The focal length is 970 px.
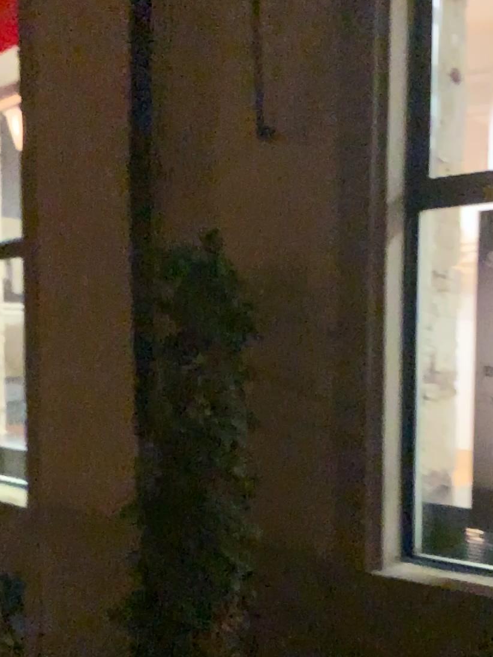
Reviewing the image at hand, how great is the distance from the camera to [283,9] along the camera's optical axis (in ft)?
12.3

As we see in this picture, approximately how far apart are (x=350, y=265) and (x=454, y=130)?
39.1 inches

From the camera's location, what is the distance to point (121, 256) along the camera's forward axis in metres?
4.37

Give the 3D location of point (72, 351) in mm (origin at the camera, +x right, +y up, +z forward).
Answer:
(-828, -108, 4568)

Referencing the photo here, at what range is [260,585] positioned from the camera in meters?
3.65

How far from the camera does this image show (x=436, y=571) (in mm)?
3398

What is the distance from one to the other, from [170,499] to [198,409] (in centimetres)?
33

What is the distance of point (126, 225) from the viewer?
426 centimetres

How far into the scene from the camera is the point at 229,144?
3.93 meters

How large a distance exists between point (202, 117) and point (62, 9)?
1117 millimetres

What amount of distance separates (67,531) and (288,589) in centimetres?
138

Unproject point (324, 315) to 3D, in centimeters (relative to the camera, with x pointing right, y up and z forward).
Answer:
(29, 5, 363)

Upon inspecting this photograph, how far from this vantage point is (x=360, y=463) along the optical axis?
3.53m

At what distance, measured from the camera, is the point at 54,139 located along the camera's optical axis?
470 centimetres

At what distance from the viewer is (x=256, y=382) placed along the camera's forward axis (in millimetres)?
3659

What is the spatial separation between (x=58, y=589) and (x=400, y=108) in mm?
2726

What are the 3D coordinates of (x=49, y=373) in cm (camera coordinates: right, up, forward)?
(-96, -22, 470)
